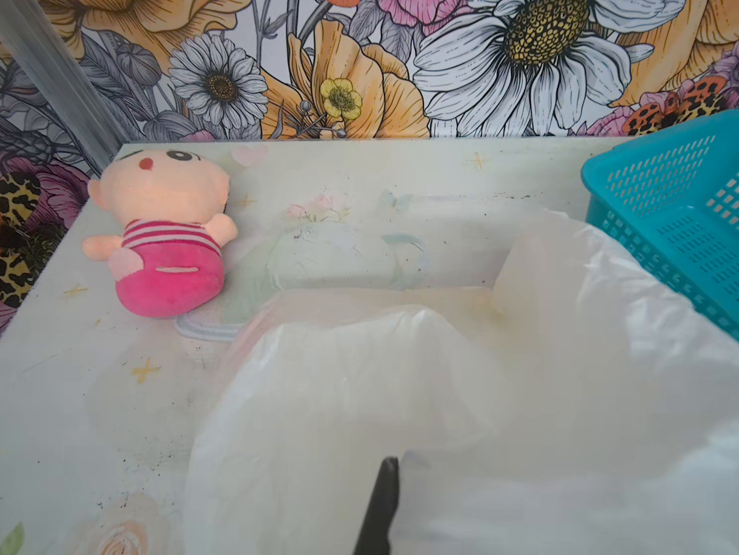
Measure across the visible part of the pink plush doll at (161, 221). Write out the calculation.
True span ≈ 16.1 cm
Edges: (152, 316), (168, 150)
Span in pixels = √((168 - 152)² + (316 - 150)²) = 167 px
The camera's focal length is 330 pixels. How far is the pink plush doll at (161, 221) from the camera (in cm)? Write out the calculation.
Depth = focal length × true span / span in pixels = 330 × 16.1 / 167 = 31.8 cm
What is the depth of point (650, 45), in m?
0.460
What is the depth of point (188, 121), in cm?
50.5
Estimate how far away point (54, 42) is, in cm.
40.8
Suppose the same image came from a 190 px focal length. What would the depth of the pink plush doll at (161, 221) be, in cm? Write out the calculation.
Depth = focal length × true span / span in pixels = 190 × 16.1 / 167 = 18.3 cm
